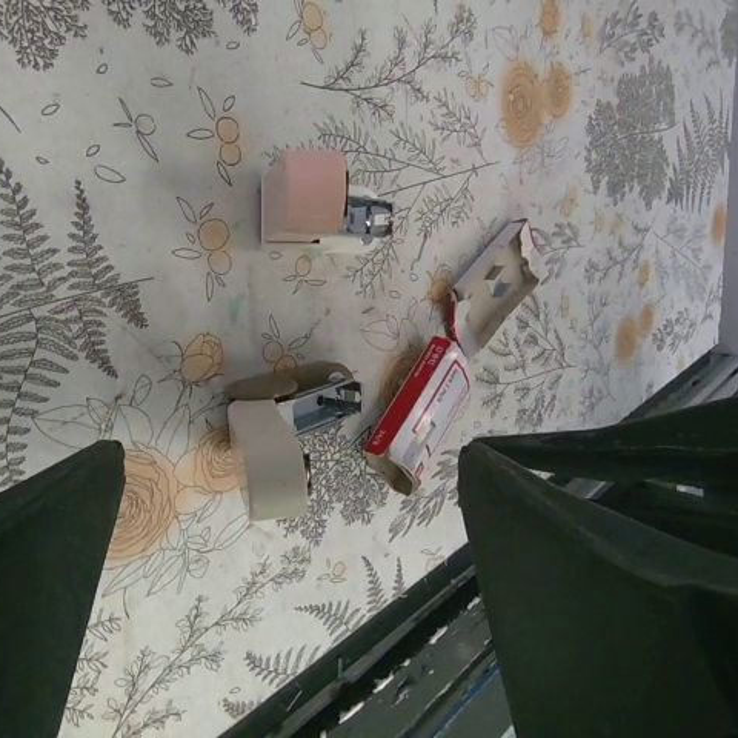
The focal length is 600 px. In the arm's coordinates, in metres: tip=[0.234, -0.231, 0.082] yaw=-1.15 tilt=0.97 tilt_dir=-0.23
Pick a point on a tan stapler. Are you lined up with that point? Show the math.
Tan stapler: pixel (275, 446)
Going straight down, the gripper lands at: (147, 406)
Error right in the picture ~ 0.007 m
Error up in the picture ~ -0.002 m
Picture right, in the arm's axes = (cos(yaw), sin(yaw)) = (cos(-1.15), sin(-1.15)) = (0.408, -0.913)
Picture up, in the arm's axes = (-sin(yaw), cos(yaw)) = (0.913, 0.408)
Move = error right * picture right + error up * picture up = 0.007 * (0.408, -0.913) + (-0.002) * (0.913, 0.408) = (0.001, -0.007) m
New position = tip + move = (0.234, -0.231) + (0.001, -0.007) = (0.235, -0.238) m
Length of the move = sqrt(0.001**2 + (-0.007)**2) = 0.007 m
Lined up (within 0.02 m)? 0.007 < 0.02, so yes
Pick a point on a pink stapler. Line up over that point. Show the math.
Pink stapler: pixel (306, 197)
Going straight down, the gripper lands at: (147, 406)
Error right in the picture ~ 0.013 m
Error up in the picture ~ 0.063 m
Picture right, in the arm's axes = (cos(yaw), sin(yaw)) = (cos(-1.15), sin(-1.15)) = (0.408, -0.913)
Picture up, in the arm's axes = (-sin(yaw), cos(yaw)) = (0.913, 0.408)
Move = error right * picture right + error up * picture up = 0.013 * (0.408, -0.913) + 0.063 * (0.913, 0.408) = (0.063, 0.014) m
New position = tip + move = (0.234, -0.231) + (0.063, 0.014) = (0.297, -0.217) m
Length of the move = sqrt(0.063**2 + 0.014**2) = 0.065 m
Lined up before the move (within 0.02 m)? 0.065 >= 0.02, so no
